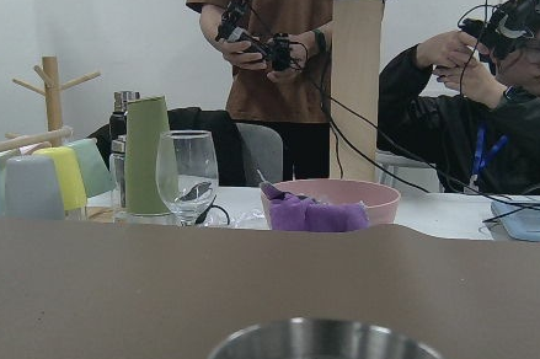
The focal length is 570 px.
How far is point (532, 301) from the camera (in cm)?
42.3
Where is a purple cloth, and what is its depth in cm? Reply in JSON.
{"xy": [292, 213], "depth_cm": 71.9}
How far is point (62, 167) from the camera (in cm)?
78.4
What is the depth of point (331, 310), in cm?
41.1
